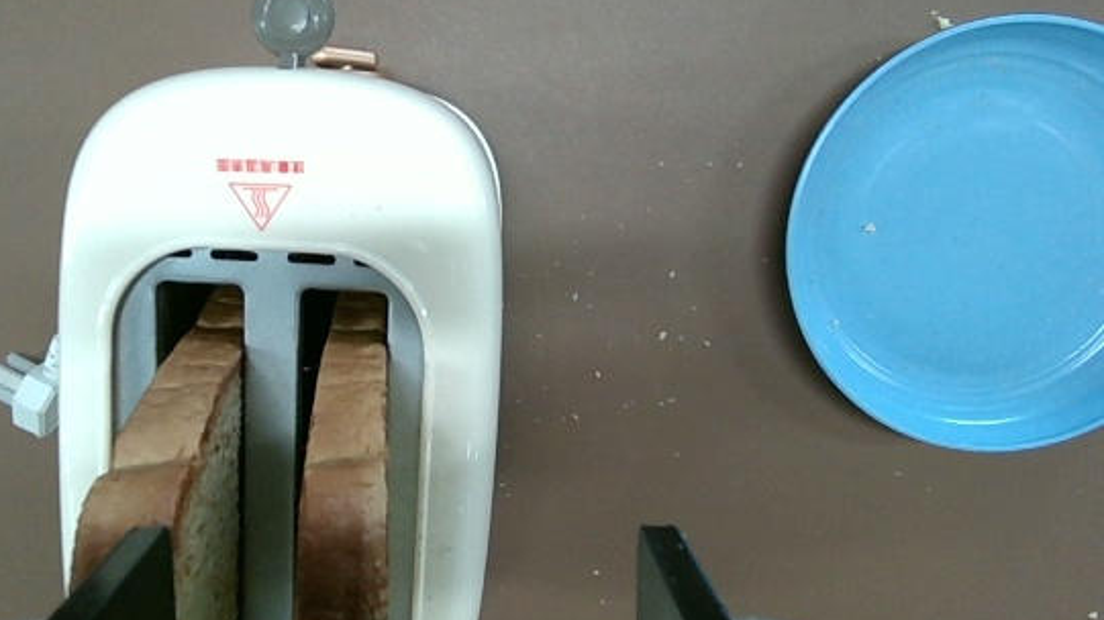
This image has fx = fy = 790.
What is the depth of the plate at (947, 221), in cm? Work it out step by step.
Real size ~ 19.0 cm
Opposite edges: (944, 31), (944, 445)
Apparent size = 445 - 31 = 414 px
Depth = focal length * real size / apparent size = 790 * 19.0 / 414 = 36.3 cm
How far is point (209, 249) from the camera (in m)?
0.22
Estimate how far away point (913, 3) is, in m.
0.36
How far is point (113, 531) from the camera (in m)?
0.16
